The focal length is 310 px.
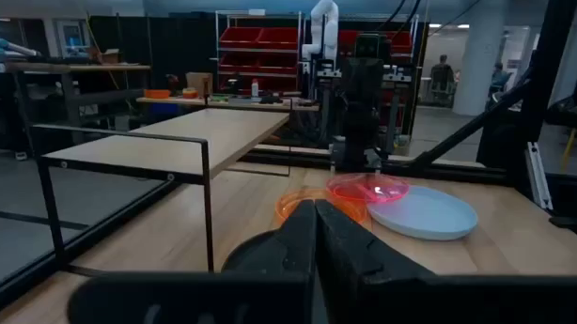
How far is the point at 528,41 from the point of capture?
3.467 m

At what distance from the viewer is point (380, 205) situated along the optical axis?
22.37 inches

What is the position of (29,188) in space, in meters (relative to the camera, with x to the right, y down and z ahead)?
(-2.284, 0.232, 2.669)

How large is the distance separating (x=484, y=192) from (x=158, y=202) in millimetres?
682

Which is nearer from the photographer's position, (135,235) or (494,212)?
(135,235)

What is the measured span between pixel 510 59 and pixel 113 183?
4.559 metres

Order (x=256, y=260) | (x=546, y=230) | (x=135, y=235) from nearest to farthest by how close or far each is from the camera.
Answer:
(x=256, y=260) < (x=135, y=235) < (x=546, y=230)

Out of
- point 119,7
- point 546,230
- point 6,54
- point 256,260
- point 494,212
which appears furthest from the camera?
point 119,7

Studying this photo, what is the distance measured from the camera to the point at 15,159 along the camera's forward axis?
11.152 feet

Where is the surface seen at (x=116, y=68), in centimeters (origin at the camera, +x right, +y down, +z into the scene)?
(-190.4, -104.3, 337.2)

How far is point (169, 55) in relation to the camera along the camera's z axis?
140.93 inches

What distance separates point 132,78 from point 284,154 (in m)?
3.494

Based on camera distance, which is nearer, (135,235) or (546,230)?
(135,235)

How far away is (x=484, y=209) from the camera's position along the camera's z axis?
1.899 feet

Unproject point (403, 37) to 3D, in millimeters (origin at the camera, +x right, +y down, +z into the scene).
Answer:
(1137, -1234, 2993)

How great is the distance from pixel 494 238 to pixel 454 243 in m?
0.079

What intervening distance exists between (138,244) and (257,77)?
2838 millimetres

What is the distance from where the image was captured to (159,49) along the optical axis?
358.7 cm

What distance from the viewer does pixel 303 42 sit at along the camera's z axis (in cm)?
310.4

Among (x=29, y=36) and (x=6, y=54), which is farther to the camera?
(x=29, y=36)

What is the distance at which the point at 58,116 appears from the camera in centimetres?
347.5

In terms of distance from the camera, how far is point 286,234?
0.249 ft

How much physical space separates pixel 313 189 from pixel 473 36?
12.709 feet
